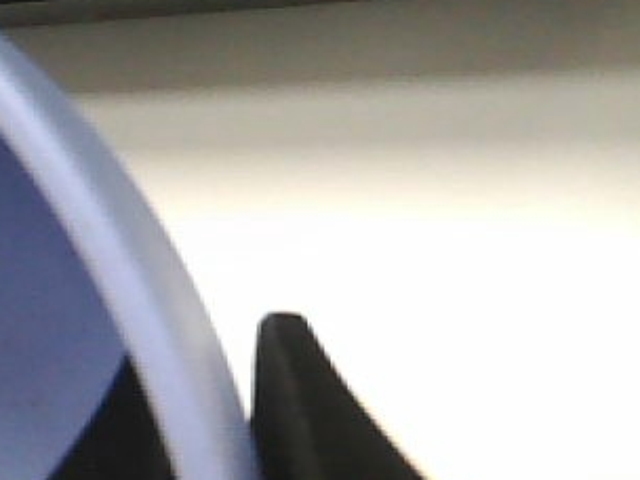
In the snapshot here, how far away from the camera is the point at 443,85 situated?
334 mm

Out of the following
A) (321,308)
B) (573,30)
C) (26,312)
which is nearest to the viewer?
(26,312)

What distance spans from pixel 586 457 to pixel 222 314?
0.397ft

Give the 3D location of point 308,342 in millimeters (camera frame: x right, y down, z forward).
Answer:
(-1, 10, 109)

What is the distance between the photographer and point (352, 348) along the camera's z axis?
13.58 inches

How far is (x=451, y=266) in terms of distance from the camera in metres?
0.337

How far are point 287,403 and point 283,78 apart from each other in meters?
0.259

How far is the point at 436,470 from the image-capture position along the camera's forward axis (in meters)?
0.343

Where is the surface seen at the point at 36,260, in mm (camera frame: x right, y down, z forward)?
(-41, 3, 147)

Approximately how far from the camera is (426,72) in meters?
0.334

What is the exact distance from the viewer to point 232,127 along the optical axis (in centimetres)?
34.8

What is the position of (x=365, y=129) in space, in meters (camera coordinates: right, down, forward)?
(0.015, -0.036, 0.340)

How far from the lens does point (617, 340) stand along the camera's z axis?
1.081ft

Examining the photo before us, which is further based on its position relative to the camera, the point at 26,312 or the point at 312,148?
the point at 312,148

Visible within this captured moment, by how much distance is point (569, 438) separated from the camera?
1.098ft

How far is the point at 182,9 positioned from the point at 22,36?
6.6cm

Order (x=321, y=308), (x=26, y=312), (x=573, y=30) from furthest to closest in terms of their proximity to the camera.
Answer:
1. (x=321, y=308)
2. (x=573, y=30)
3. (x=26, y=312)

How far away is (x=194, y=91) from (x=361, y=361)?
0.347 feet

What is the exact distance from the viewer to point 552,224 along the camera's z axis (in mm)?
331

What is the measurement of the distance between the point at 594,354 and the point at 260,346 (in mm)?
243

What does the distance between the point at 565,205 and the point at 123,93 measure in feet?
0.500

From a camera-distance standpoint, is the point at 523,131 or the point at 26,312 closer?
the point at 26,312
